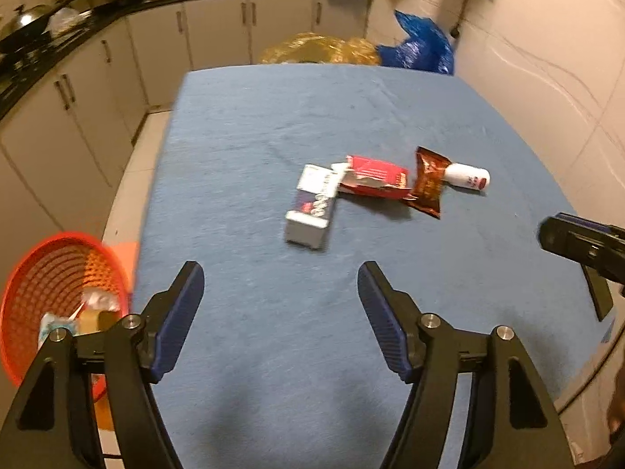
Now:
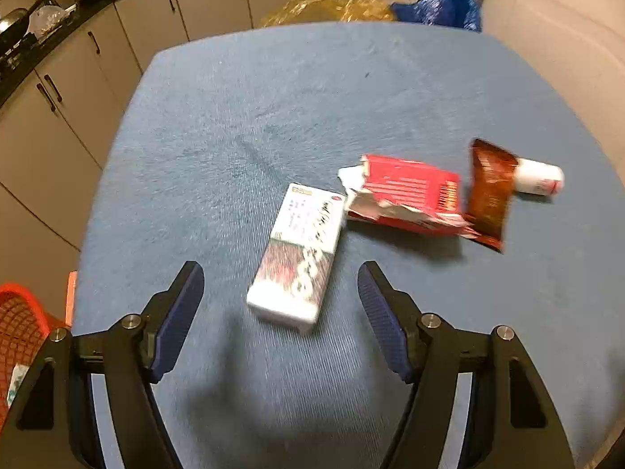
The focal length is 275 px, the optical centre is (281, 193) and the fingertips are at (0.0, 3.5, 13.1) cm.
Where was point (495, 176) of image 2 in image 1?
[430, 168]
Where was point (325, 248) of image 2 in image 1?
[327, 196]
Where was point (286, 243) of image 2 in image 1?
[306, 191]
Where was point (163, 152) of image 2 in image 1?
[212, 145]
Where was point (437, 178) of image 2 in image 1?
[394, 171]
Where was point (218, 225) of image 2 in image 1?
[258, 190]
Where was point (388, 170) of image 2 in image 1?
[363, 164]
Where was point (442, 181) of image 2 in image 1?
[397, 172]
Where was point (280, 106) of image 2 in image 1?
[293, 124]
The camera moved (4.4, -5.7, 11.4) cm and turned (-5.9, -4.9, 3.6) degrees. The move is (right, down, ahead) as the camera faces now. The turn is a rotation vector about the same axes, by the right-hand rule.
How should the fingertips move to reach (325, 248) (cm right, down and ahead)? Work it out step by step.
Match in image 1: (327, 196)
Lens distortion: small
Corrected for the turn = (327, 196) rotated by (5.9, 4.9, -3.6) degrees = (351, 164)
Parallax in y = 164 − 248 = -84 px
Pixels from centre = 164 − 193 = -29 px
Depth = (focal length × move down − pixels from centre × move ahead) / parallax = (275 × (-5.7) − (-29) × 11.4) / (-84) = (-1567.5 − (-330.6)) / (-84) = -1236.9 / (-84) = 14.7 cm
Right of the camera = (x − centre x) × depth / focal length = (325 − 281) × 14.7 / 275 = 2.4 cm
Down from the camera = (y − centre y) × depth / focal length = (248 − 193) × 14.7 / 275 = 2.9 cm
From the fingertips = (right, down, depth) − fingertips = (2.4, 2.9, 14.7) − (0.0, 3.5, 13.1) = (2.4, -0.6, 1.6) cm
Between the fingers? no
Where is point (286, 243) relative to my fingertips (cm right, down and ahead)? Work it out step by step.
Match in image 1: (306, 191)
Lens distortion: small
Corrected for the turn = (306, 191) rotated by (5.9, 4.9, -3.6) degrees = (329, 160)
Parallax in y = 160 − 243 = -83 px
Pixels from centre = 160 − 193 = -33 px
Depth = (focal length × move down − pixels from centre × move ahead) / parallax = (275 × (-5.7) − (-33) × 11.4) / (-83) = (-1567.5 − (-376.2)) / (-83) = -1191.3 / (-83) = 14.4 cm
Right of the camera = (x − centre x) × depth / focal length = (286 − 281) × 14.4 / 275 = 0.3 cm
Down from the camera = (y − centre y) × depth / focal length = (243 − 193) × 14.4 / 275 = 2.6 cm
From the fingertips = (right, down, depth) − fingertips = (0.3, 2.6, 14.4) − (0.0, 3.5, 13.1) = (0.3, -0.9, 1.3) cm
Between the fingers? maybe
